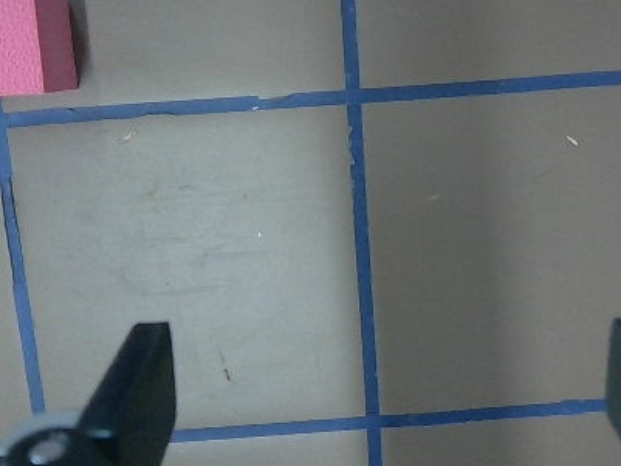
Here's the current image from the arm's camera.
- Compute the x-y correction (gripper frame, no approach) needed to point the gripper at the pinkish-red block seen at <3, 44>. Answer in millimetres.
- left by 211 mm, up by 49 mm
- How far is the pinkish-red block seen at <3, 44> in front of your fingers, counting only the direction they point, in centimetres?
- ~27.2 cm
